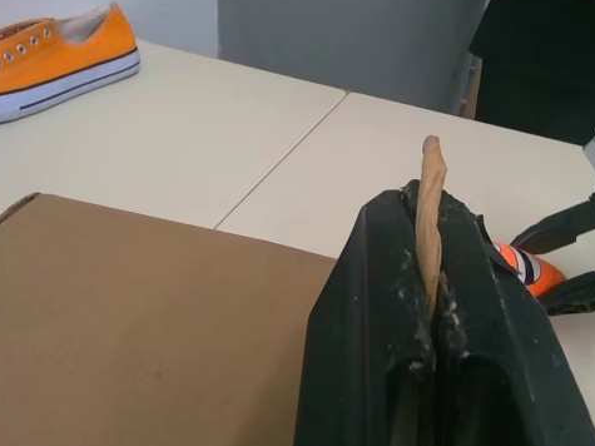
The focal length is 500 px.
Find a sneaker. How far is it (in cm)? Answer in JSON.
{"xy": [34, 64], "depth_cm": 49.5}
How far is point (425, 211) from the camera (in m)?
0.07
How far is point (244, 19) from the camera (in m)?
0.94
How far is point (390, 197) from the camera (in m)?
0.08
